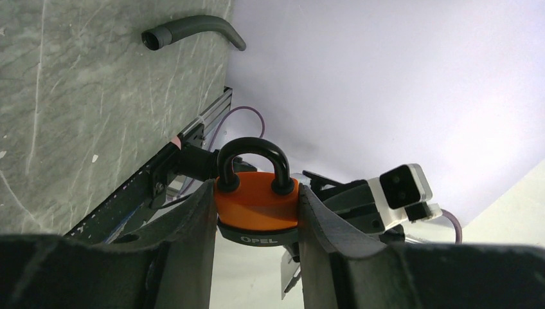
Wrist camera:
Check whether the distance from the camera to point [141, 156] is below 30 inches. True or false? True.
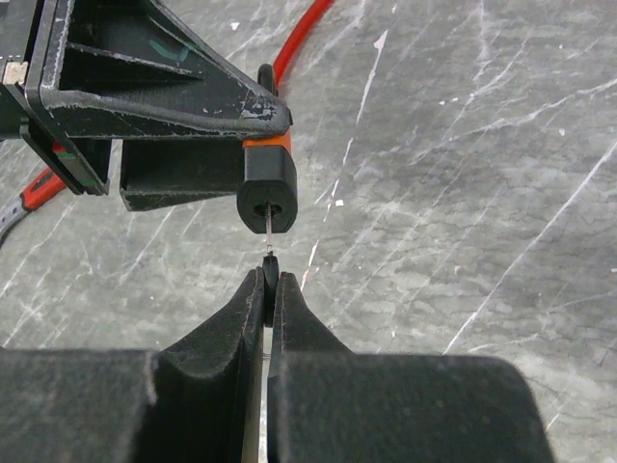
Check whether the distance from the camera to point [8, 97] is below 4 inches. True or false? False.
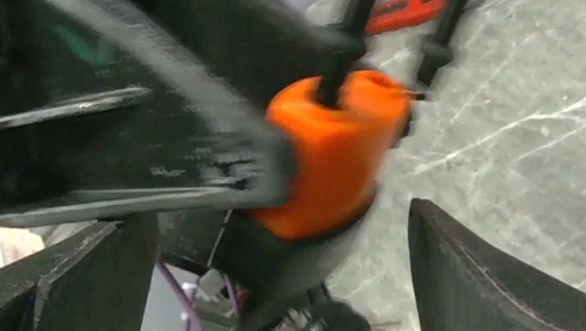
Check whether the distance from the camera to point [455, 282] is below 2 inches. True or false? False.
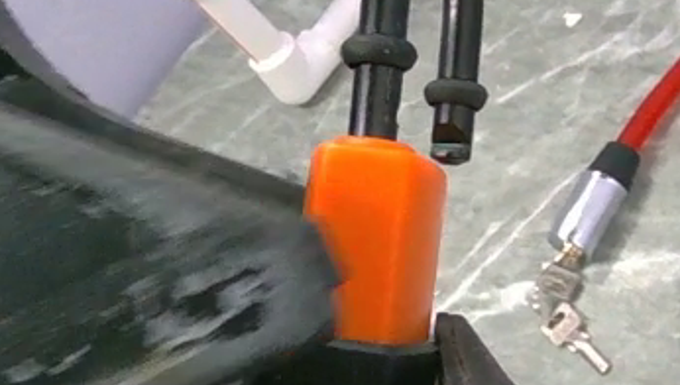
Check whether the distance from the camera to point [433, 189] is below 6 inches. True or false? True.
